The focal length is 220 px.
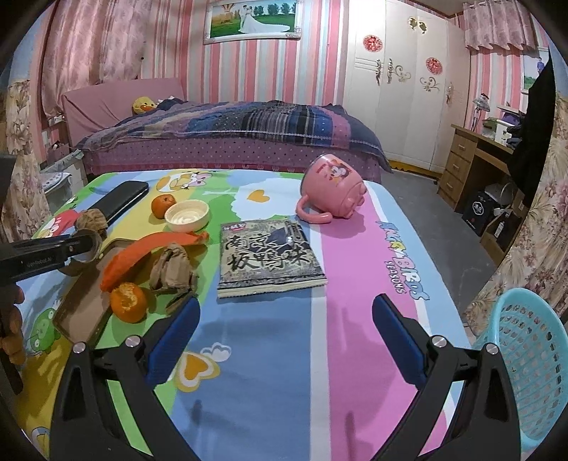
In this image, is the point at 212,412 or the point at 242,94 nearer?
the point at 212,412

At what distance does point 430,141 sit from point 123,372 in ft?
9.283

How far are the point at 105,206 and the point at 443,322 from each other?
1.628ft

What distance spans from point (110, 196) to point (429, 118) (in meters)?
2.773

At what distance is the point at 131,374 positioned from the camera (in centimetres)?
4.5

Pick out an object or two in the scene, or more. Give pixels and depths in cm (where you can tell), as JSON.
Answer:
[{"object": "printed snack packet", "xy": [270, 255], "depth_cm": 21.5}, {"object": "brown tray", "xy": [85, 312]}, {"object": "tipped pink mug", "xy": [332, 192], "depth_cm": 27.3}, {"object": "turquoise mesh basket", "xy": [525, 365]}]

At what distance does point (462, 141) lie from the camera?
1.337m

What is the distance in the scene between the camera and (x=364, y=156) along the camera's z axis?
0.929 m

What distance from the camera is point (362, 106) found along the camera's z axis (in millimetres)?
1928

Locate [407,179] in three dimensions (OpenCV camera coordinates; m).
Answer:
(1.285, -0.564, 1.999)

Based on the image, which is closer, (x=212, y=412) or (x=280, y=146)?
(x=212, y=412)

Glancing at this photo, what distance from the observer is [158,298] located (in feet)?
0.570

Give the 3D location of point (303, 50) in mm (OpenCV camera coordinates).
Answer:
(238, -2334, 2079)

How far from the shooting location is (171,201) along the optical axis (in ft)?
0.932

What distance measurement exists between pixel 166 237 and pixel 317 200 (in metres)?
0.195

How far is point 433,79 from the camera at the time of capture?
5.076 feet

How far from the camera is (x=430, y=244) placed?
3.642ft

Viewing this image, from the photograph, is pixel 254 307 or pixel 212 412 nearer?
pixel 212 412
